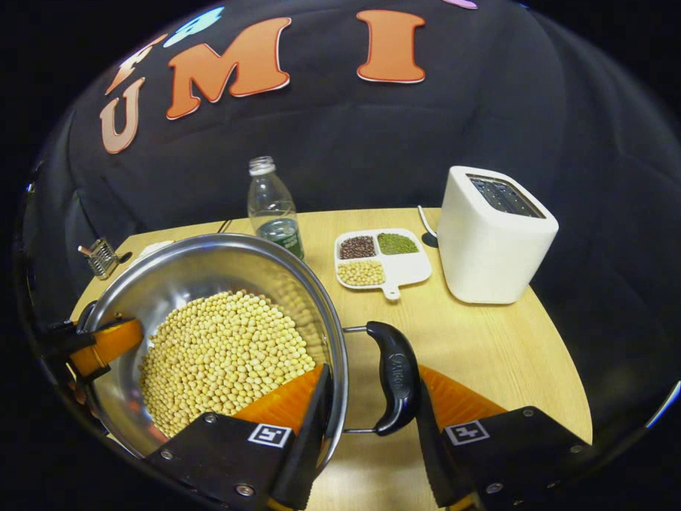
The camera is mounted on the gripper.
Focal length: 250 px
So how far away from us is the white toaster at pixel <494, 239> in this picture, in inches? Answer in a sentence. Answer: Seen from the camera, the white toaster at pixel <494, 239> lies at a depth of 9.3 inches.
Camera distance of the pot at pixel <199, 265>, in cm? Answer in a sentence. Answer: The pot at pixel <199, 265> has a depth from the camera of 20.7 centimeters.
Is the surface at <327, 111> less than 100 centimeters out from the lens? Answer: Yes.
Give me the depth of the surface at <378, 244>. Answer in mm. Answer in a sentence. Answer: The surface at <378, 244> lies at roughly 435 millimeters from the camera.
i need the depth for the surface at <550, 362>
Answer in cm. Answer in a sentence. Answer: The camera is separated from the surface at <550, 362> by 19.6 centimeters.
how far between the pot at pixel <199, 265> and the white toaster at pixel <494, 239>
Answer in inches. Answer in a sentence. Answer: In the real scene, the pot at pixel <199, 265> and the white toaster at pixel <494, 239> are separated by 12.7 inches, point to point.
